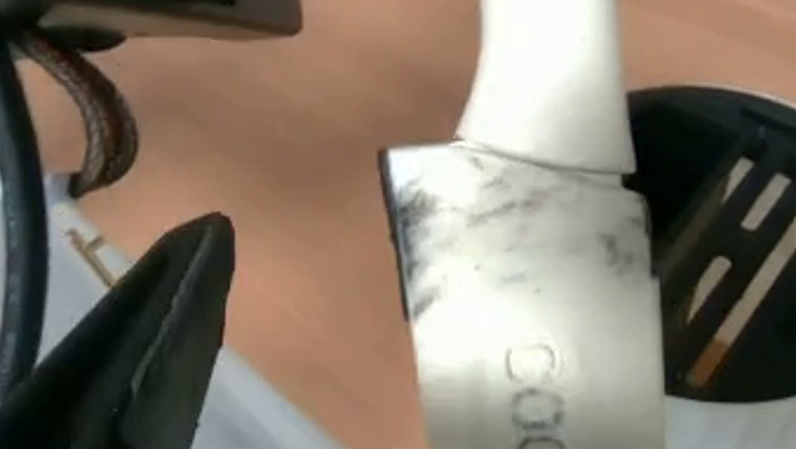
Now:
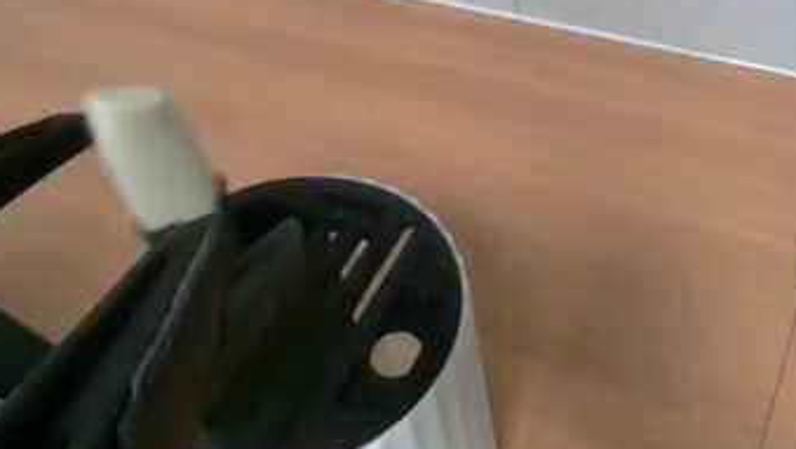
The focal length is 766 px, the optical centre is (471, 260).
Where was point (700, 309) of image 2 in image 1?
out of view
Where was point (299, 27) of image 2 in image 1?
out of view
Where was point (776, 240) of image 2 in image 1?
out of view
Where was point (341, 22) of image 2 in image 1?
out of view
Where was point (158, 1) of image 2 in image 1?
out of view
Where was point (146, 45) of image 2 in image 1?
out of view
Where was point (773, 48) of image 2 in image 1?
out of view
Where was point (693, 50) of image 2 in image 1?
out of view
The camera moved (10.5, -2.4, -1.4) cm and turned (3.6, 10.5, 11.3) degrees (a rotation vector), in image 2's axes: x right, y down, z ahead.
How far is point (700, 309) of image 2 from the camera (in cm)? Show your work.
In image 1: out of view, so can't triangulate
Depth by eye ≈ 53.6 cm
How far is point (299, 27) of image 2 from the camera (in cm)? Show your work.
In image 1: out of view, so can't triangulate
Depth by eye ≈ 78.1 cm
